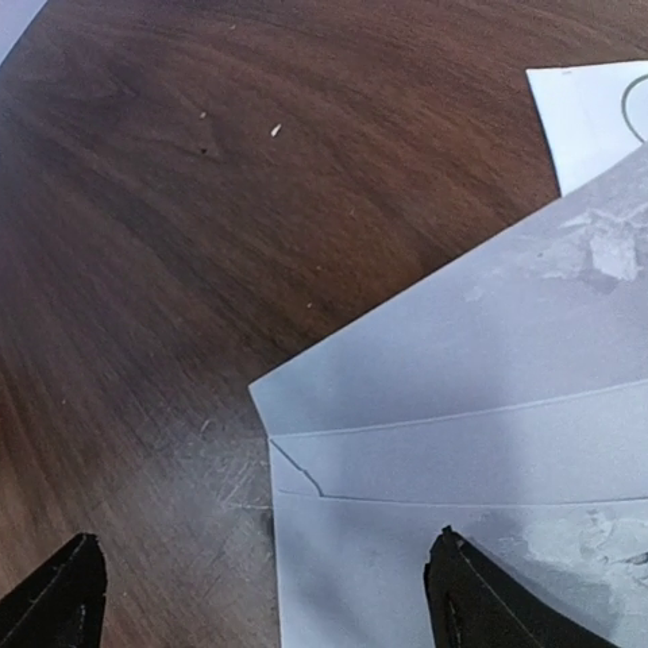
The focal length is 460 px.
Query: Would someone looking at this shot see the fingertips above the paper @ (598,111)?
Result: no
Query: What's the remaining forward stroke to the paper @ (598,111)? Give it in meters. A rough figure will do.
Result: 0.05
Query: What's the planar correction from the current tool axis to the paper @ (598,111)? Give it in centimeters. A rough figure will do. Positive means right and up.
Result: (9, 10)
